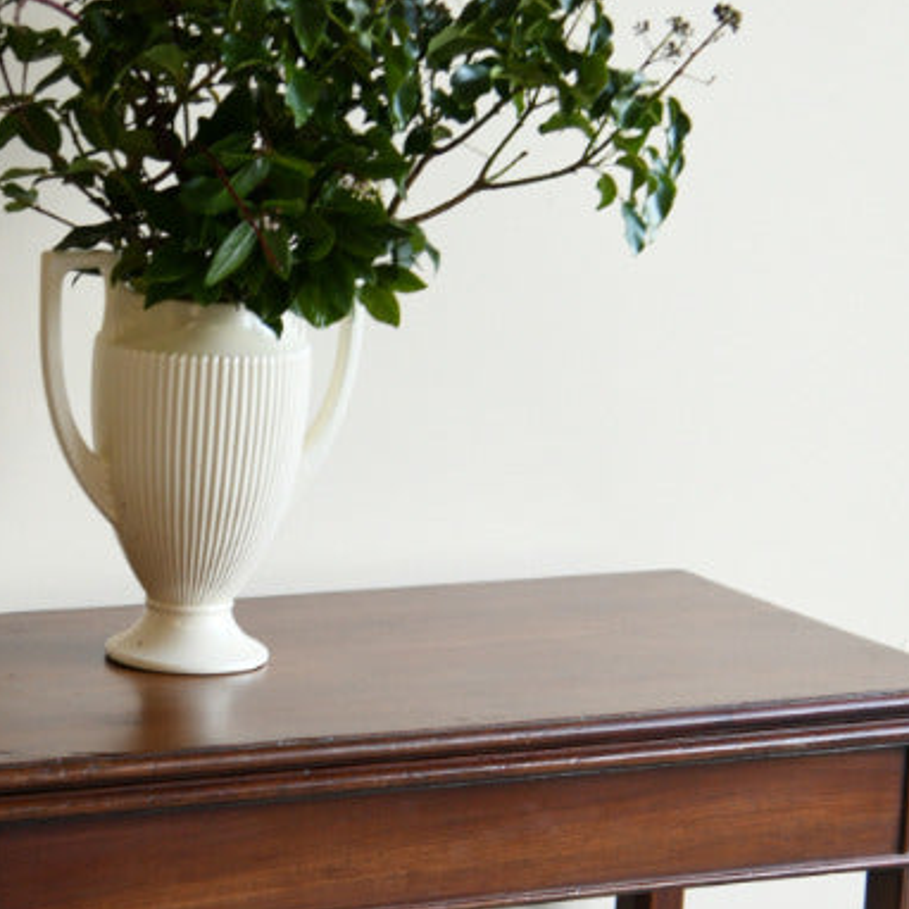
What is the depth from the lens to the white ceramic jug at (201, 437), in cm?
209.8
